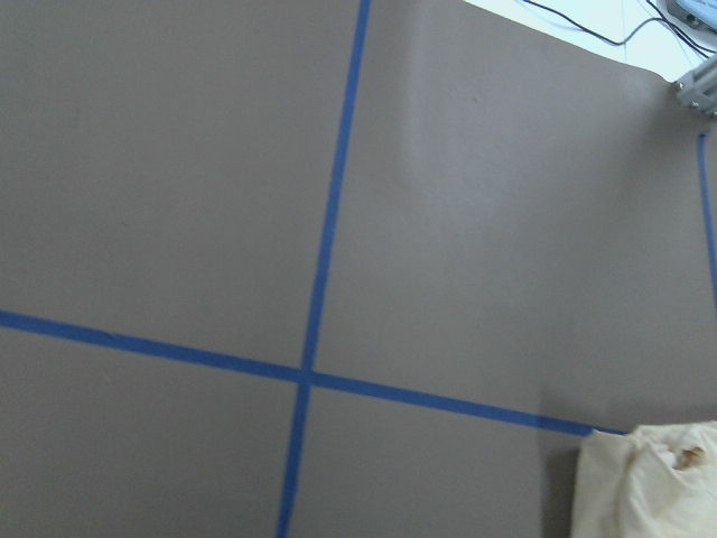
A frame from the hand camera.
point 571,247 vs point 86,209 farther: Point 571,247.
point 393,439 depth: 37.7 centimetres.
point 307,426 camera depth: 36.1 centimetres.
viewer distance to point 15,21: 38.3 centimetres.
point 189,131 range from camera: 40.0 centimetres.
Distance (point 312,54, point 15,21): 22.6 centimetres.
